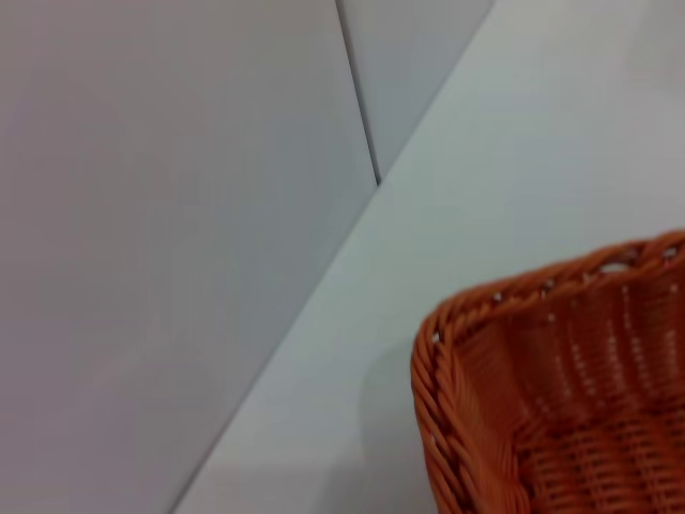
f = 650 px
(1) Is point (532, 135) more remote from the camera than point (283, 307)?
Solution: yes
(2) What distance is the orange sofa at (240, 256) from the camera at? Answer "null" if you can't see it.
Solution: null
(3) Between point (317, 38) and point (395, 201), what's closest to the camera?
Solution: point (317, 38)
